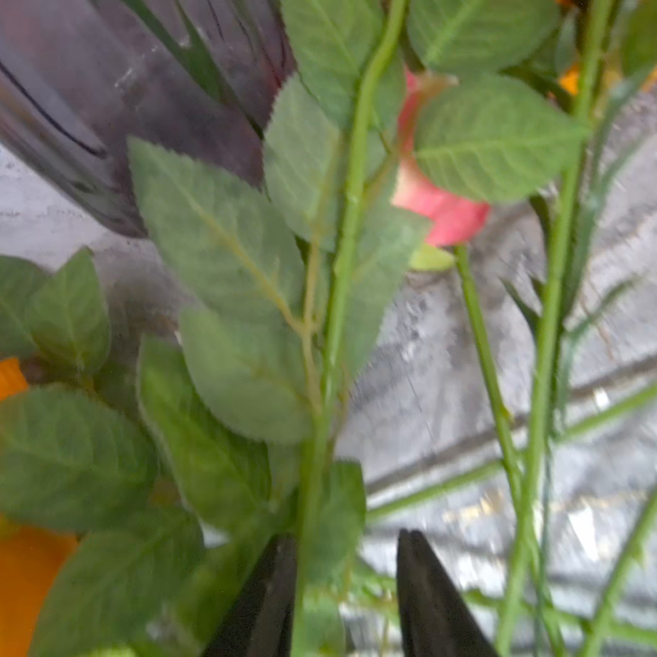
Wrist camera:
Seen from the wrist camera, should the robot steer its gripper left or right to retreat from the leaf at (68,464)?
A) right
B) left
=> A
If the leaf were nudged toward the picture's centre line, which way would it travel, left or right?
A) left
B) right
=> B
